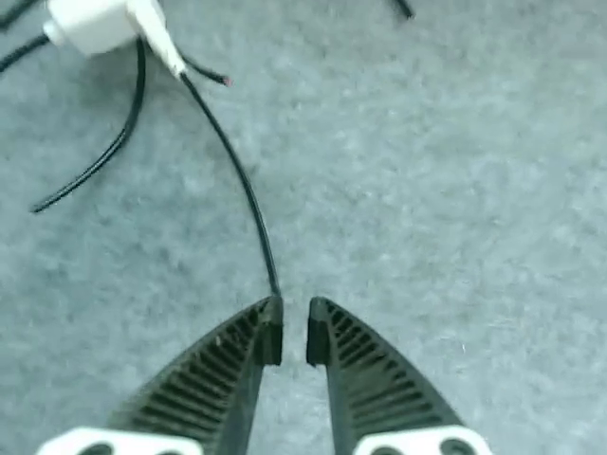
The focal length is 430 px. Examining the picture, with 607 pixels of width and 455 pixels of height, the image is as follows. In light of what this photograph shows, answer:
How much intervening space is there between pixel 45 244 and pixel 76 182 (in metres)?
0.035

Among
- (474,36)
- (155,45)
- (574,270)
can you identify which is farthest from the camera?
(474,36)

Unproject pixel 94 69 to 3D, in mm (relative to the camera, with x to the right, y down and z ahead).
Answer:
(-122, -88, 237)

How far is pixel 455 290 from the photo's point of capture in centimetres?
22.5

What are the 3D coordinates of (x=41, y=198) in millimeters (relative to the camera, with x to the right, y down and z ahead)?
(-143, -15, 225)

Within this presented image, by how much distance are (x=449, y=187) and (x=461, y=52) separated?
0.276ft

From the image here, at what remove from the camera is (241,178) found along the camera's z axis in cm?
22.9

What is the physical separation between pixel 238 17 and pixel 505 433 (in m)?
0.266

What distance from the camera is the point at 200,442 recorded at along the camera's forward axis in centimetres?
7.6

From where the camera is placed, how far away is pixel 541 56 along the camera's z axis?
25.6 centimetres

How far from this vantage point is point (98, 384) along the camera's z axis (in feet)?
0.683

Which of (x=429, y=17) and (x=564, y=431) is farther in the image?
(x=429, y=17)

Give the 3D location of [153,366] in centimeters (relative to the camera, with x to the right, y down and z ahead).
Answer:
(-7.9, 6.8, 21.1)

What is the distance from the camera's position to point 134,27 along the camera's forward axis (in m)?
0.218

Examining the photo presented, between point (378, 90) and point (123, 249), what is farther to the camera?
point (378, 90)

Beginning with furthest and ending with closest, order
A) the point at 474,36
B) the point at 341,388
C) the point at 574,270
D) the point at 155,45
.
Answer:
1. the point at 474,36
2. the point at 574,270
3. the point at 155,45
4. the point at 341,388

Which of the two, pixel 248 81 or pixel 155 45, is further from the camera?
pixel 248 81

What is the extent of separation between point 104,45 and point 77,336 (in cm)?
15.0

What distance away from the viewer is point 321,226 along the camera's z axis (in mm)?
227

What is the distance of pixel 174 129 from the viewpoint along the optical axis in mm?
233

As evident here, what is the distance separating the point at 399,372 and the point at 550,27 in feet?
0.846

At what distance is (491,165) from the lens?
24.0 centimetres

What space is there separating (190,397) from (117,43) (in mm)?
209
